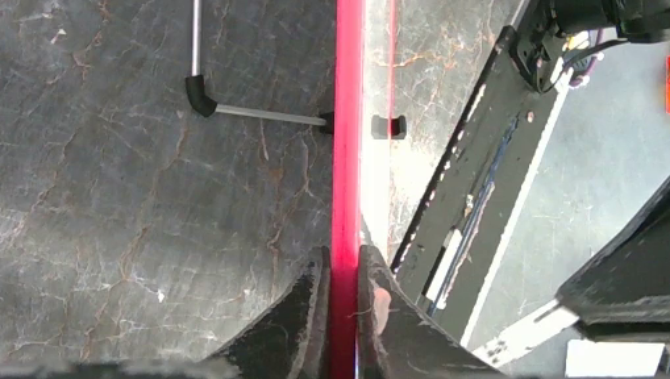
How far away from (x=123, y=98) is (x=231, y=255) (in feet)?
0.377

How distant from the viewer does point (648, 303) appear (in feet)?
0.539

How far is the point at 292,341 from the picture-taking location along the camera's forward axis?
8.8 cm

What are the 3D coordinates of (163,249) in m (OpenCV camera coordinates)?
(-0.098, 0.035, 0.330)

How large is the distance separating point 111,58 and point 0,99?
0.191 feet

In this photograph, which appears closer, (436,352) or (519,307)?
(436,352)

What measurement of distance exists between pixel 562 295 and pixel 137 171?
0.233 meters

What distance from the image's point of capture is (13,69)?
275 millimetres

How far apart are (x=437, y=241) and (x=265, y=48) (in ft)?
0.758

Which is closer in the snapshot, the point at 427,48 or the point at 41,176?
the point at 41,176

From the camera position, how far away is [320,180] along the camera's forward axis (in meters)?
0.406

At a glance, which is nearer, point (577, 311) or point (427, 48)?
point (577, 311)

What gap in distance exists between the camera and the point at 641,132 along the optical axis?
79.5 centimetres

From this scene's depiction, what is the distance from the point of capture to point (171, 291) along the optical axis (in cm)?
33.5

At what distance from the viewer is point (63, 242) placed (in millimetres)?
294

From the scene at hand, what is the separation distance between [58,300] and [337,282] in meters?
0.226

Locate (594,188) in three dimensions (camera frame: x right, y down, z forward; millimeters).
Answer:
(323, -1, 697)

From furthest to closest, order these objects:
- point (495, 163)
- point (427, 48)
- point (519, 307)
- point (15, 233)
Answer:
point (519, 307) > point (495, 163) > point (427, 48) > point (15, 233)

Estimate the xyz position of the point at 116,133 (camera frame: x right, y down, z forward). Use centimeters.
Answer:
(-11.7, -3.0, 30.9)

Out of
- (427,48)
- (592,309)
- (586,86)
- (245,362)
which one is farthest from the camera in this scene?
(586,86)

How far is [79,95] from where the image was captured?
0.296 meters

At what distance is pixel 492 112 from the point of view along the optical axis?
1.785ft

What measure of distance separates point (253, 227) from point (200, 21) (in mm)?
130
